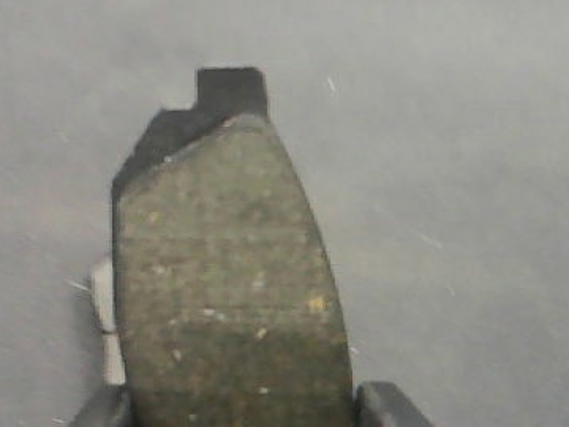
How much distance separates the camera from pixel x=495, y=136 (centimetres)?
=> approx. 56.4 centimetres
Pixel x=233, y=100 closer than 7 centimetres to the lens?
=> no
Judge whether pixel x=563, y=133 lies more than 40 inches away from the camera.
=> no
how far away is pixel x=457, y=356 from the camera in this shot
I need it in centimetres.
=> approx. 42.4 centimetres
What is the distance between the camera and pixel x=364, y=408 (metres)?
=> approx. 0.115 metres
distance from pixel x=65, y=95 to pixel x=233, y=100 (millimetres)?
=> approx. 381 millimetres
